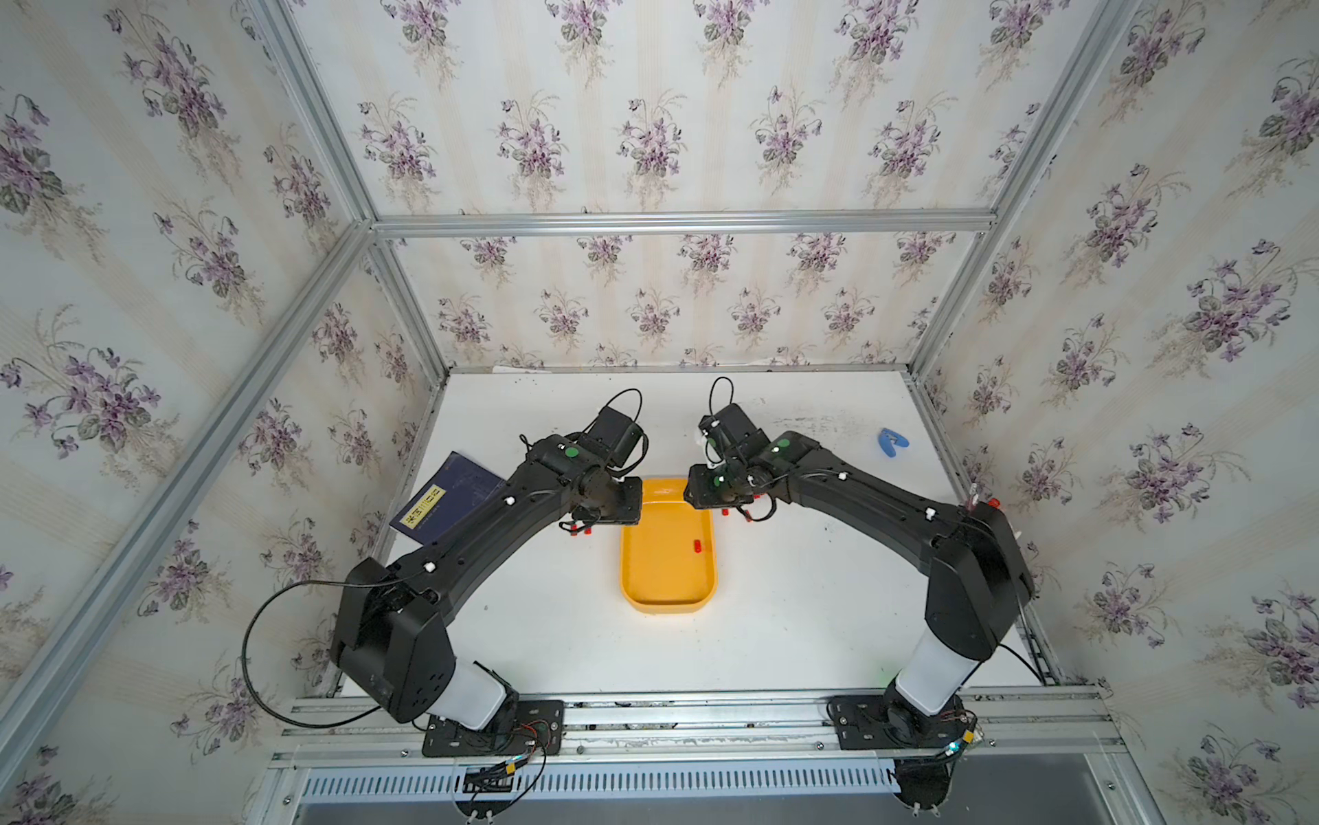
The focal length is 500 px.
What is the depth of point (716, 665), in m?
0.83
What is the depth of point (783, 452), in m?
0.62
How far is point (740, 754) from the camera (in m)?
0.73
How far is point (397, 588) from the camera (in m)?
0.45
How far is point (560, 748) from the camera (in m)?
0.73
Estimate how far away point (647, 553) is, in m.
0.92
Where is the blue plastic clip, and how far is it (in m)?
(889, 439), 1.083 m
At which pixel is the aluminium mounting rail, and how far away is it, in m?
(1025, 724), 0.765 m
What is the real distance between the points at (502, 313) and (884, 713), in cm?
104.6
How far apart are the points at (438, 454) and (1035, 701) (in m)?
1.17
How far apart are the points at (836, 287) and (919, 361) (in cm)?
31.4
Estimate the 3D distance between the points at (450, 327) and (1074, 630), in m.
1.35
